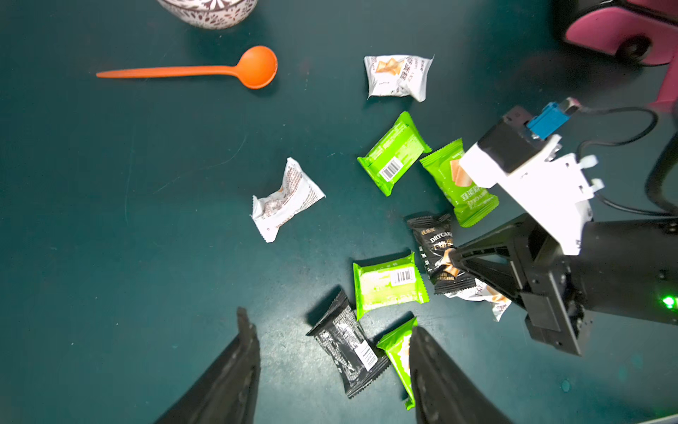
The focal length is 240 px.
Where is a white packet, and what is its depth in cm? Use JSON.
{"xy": [300, 193], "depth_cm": 22.7}
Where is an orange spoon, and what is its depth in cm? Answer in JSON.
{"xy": [255, 69], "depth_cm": 24.7}
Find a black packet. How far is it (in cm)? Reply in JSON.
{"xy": [361, 361], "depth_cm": 23.4}
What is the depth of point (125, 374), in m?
0.222
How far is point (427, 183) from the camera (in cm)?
28.0
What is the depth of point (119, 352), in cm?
22.3
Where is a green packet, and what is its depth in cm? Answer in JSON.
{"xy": [401, 146], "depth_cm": 26.4}
